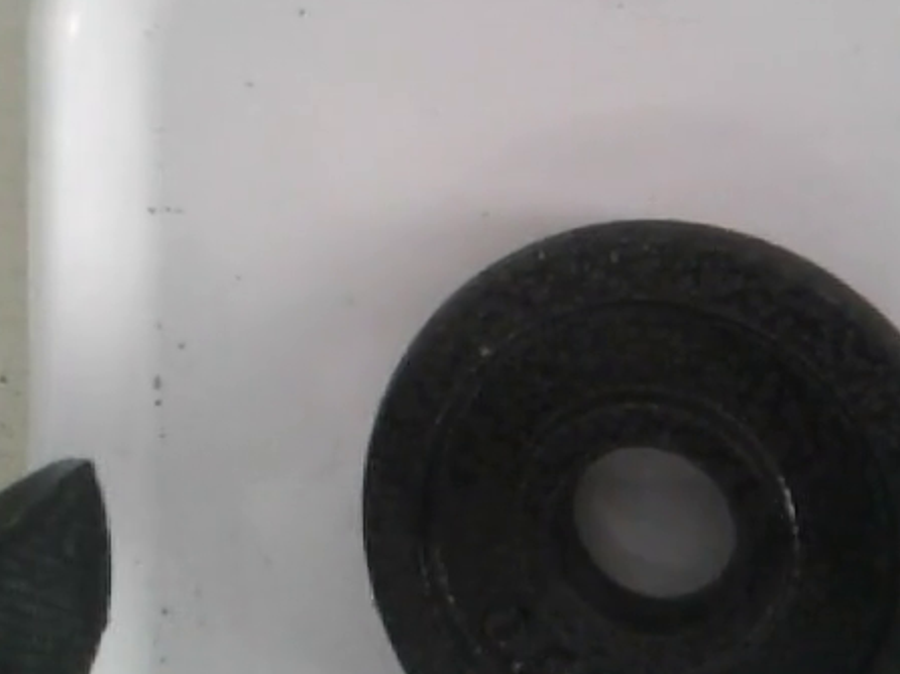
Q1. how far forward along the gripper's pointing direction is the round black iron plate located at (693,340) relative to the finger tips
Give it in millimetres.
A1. 25 millimetres

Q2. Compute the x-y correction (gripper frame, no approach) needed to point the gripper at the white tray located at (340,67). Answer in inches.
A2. left: 1.2 inches, up: 1.7 inches

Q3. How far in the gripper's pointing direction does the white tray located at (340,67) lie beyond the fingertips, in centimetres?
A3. 6.7 centimetres

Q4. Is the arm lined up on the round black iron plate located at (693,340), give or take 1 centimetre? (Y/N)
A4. N

